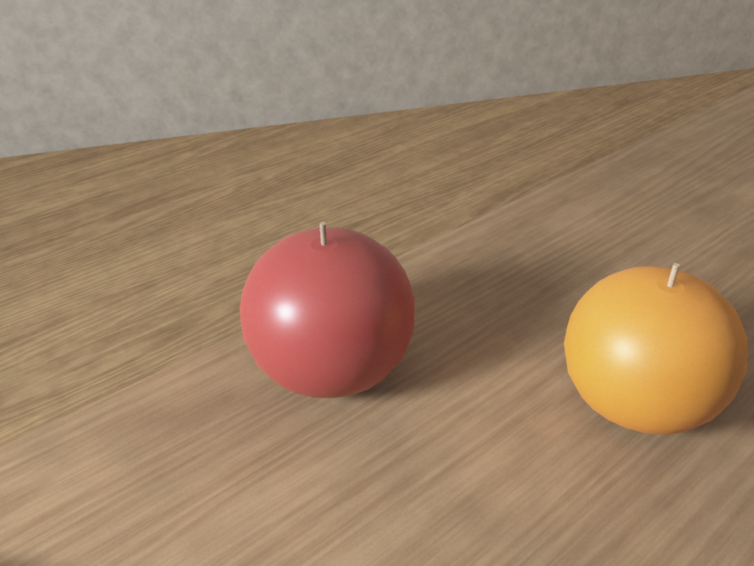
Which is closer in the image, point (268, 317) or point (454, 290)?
point (268, 317)

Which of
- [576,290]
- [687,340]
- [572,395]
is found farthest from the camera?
[576,290]

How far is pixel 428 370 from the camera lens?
1.108ft

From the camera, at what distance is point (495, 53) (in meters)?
2.796

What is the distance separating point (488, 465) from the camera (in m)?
0.289

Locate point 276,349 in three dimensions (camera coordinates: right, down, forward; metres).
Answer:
(-0.042, 0.028, 0.285)

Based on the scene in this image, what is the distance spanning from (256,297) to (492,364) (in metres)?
0.125

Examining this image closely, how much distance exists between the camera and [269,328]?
28.4 cm

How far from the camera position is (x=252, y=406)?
0.319 metres

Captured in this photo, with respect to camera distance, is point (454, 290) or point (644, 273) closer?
point (644, 273)

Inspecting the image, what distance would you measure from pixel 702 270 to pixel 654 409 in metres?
0.170

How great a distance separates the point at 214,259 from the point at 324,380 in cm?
169.6

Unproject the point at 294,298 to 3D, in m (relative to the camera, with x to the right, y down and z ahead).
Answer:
(-0.034, 0.006, 0.280)

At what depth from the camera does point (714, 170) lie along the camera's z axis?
1.682ft

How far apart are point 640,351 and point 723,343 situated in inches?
1.26

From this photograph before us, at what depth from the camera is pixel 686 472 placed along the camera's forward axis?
0.286m

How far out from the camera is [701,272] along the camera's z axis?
0.404 m

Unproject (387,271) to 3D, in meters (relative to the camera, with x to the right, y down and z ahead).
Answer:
(0.005, -0.005, 0.295)

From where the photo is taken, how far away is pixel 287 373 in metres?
0.289

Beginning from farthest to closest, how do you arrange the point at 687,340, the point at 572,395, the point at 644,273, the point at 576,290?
the point at 576,290
the point at 572,395
the point at 644,273
the point at 687,340

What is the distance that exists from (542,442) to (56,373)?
1.485 metres

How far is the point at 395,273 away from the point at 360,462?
82mm
